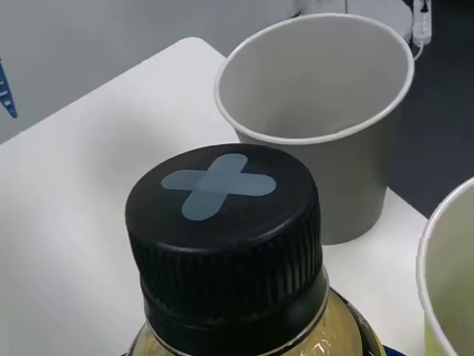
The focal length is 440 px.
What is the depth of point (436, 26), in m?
2.015
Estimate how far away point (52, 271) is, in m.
0.667
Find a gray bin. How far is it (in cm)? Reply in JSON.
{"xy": [316, 114], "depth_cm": 62.0}
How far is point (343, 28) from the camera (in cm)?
51.3
